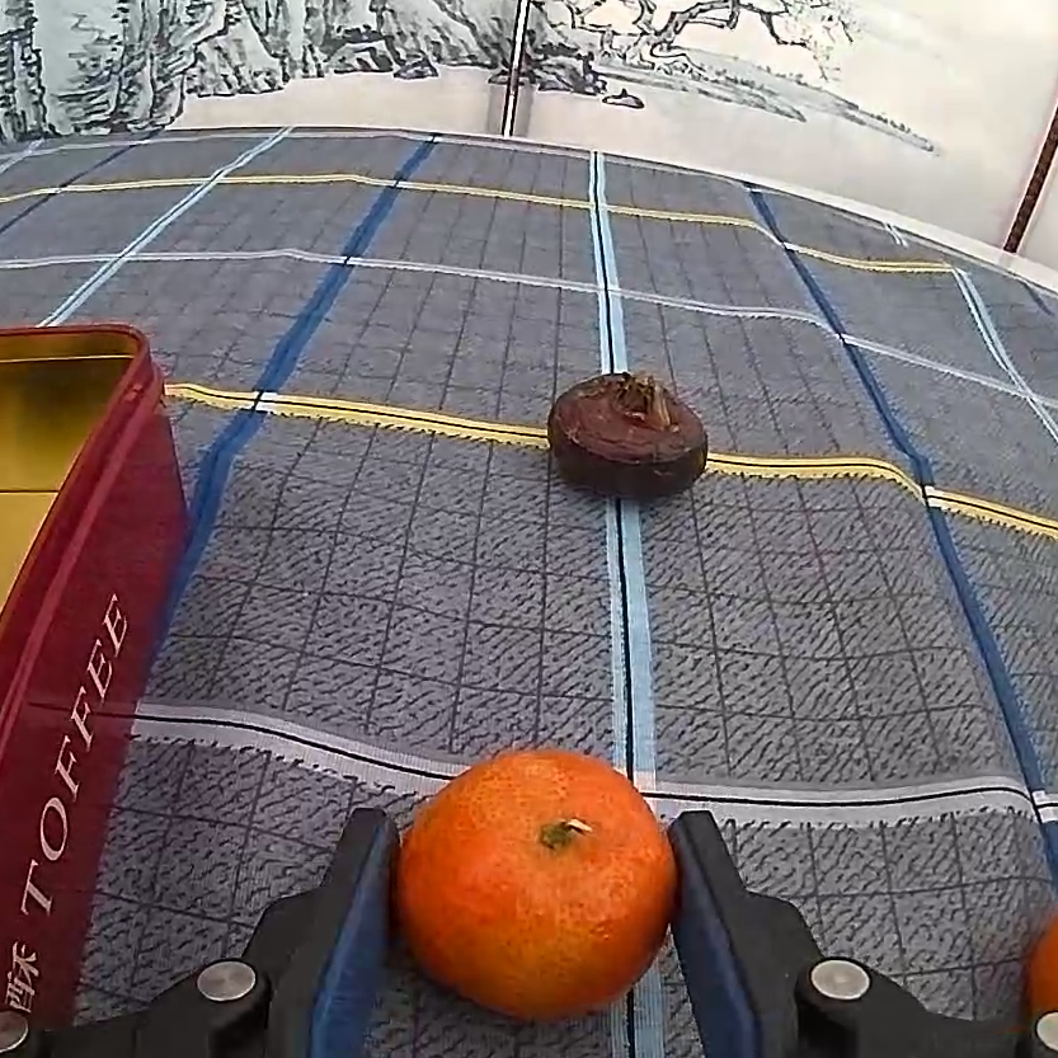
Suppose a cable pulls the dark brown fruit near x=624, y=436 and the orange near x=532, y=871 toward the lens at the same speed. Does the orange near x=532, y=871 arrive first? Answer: yes
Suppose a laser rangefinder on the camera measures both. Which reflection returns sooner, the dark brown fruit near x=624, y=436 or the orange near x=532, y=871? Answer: the orange
